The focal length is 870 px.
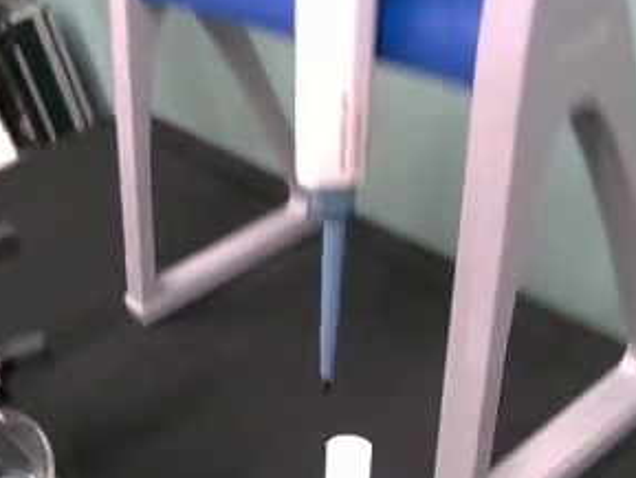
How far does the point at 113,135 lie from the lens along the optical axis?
0.830 meters

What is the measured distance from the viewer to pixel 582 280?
34.43 inches

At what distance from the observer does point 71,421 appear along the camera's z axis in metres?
0.506

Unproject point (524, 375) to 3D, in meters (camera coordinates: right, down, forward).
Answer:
(0.113, 0.075, 0.477)

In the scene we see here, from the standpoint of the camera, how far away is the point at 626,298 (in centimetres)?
41.6

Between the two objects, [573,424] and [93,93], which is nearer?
[573,424]

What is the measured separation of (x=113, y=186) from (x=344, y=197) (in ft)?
1.417

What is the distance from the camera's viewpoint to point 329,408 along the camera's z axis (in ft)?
1.566

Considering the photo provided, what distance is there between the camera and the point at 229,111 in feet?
4.455

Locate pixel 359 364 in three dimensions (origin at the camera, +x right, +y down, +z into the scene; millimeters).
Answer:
(24, 74, 504)

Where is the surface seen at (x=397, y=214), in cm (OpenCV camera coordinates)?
(9.7, -2.9, 109.0)

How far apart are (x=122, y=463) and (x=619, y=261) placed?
0.280 metres

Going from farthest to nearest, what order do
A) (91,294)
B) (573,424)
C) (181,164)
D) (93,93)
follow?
(93,93) > (181,164) > (91,294) > (573,424)

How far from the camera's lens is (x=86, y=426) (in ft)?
1.641

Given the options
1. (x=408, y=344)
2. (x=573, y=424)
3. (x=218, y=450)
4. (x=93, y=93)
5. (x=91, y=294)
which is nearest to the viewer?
(x=573, y=424)

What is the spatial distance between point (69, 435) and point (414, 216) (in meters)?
0.640

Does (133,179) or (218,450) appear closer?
(218,450)

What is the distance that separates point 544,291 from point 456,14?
25.49 inches

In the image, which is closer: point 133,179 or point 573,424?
point 573,424

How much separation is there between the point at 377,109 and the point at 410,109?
0.180 ft

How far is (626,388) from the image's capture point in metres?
0.433

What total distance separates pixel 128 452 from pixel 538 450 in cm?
22.2

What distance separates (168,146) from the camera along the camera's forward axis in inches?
31.28
